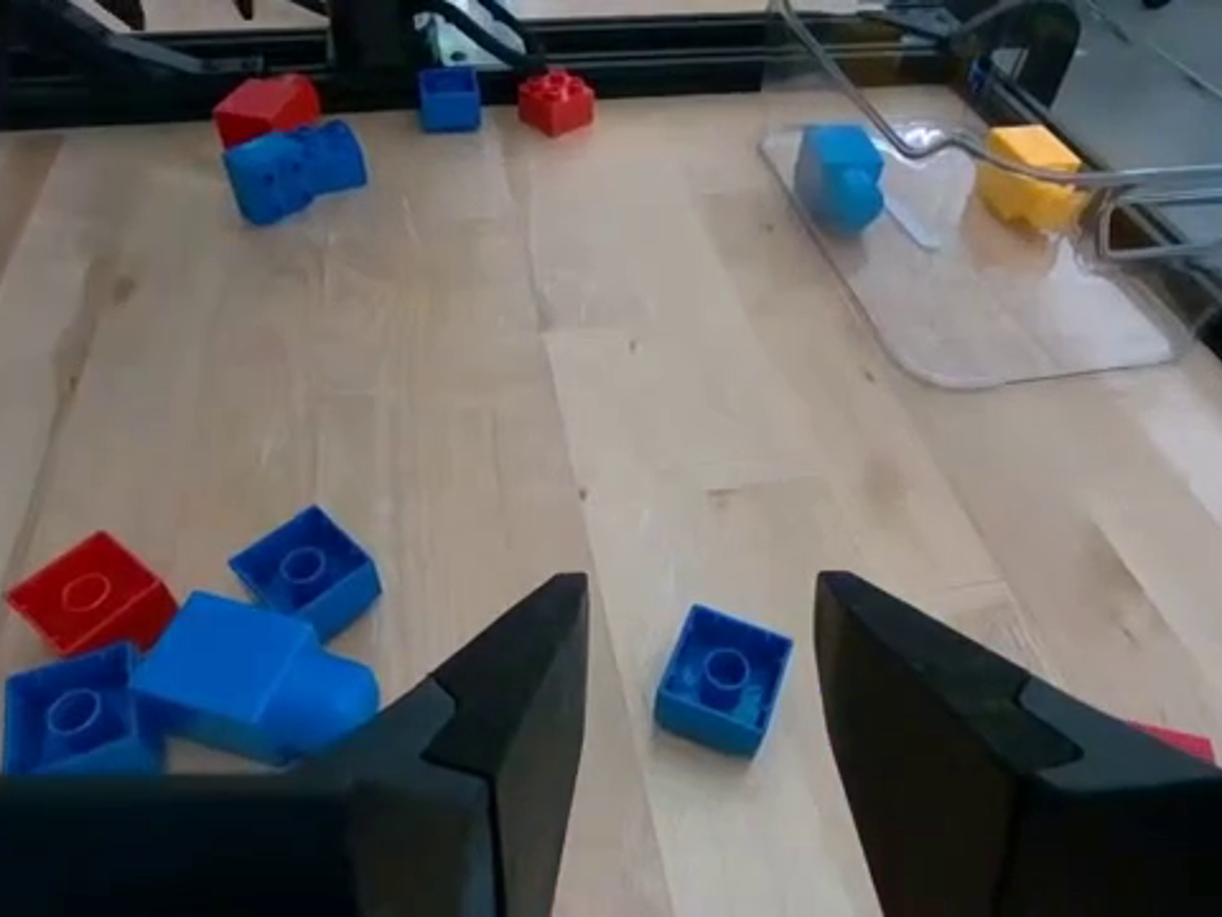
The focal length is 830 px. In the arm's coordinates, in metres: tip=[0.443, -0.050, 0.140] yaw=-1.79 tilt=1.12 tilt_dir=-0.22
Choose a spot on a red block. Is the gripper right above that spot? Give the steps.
Red block: pixel (95, 602)
Spot straight below the gripper: (659, 916)
Error right in the image ≈ -0.166 m
Error up in the image ≈ 0.074 m
Image right, in the arm's axes = (cos(yaw), sin(yaw)) = (cos(-1.79), sin(-1.79)) = (-0.217, -0.976)
Image up, in the arm's axes = (-sin(yaw), cos(yaw)) = (0.976, -0.217)
Move = error right × image right + error up × image up = -0.166 × (-0.217, -0.976) + 0.074 × (0.976, -0.217) = (0.108, 0.146) m
Target = tip + move = (0.443, -0.050) + (0.108, 0.146) = (0.551, 0.096) m
Distance to move = √(0.108² + 0.146²) = 0.182 m
Lined up (within 0.02 m)? 0.182 ≥ 0.02, so no
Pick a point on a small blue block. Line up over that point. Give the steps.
Small blue block: pixel (304, 571)
Spot straight below the gripper: (659, 916)
Error right in the image ≈ -0.110 m
Error up in the image ≈ 0.091 m
Image right, in the arm's axes = (cos(yaw), sin(yaw)) = (cos(-1.79), sin(-1.79)) = (-0.217, -0.976)
Image up, in the arm's axes = (-sin(yaw), cos(yaw)) = (0.976, -0.217)
Move = error right × image right + error up × image up = -0.110 × (-0.217, -0.976) + 0.091 × (0.976, -0.217) = (0.113, 0.088) m
Target = tip + move = (0.443, -0.050) + (0.113, 0.088) = (0.556, 0.038) m
Distance to move = √(0.113² + 0.088²) = 0.143 m
Lined up before moving (within 0.02 m)? 0.143 ≥ 0.02, so no
